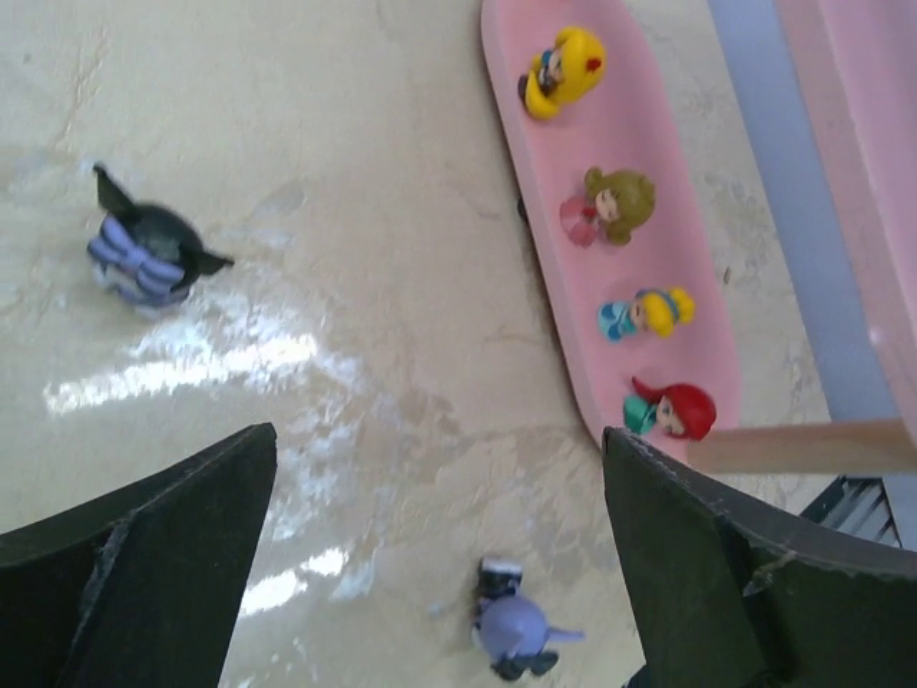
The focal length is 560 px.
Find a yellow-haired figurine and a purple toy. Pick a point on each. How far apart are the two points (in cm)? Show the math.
Yellow-haired figurine: pixel (565, 72), depth ~ 31.9 cm
Purple toy: pixel (510, 631), depth ~ 27.1 cm
Gap across the image ~ 29.9 cm
Depth gap = 31.9 - 27.1 = 4.8 cm
Distance = sqrt(gap across the image**2 + depth gap**2) = sqrt(29.9**2 + 4.8**2) = 30.3 cm
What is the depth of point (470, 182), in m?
0.354
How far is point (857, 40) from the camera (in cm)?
23.2
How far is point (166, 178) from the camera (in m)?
0.248
